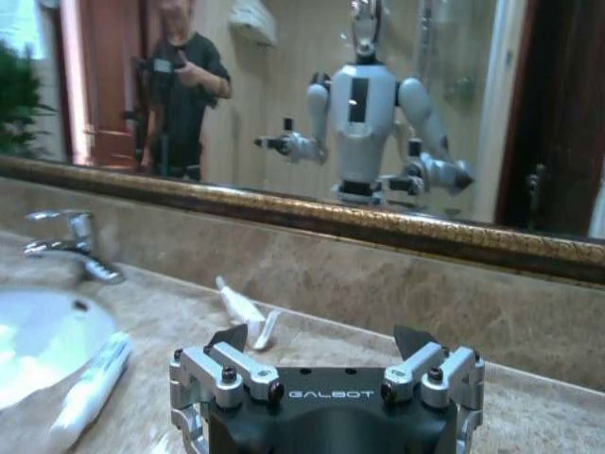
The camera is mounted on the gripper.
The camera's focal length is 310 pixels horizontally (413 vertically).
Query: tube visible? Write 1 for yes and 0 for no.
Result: 1
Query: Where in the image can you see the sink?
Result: (39, 340)
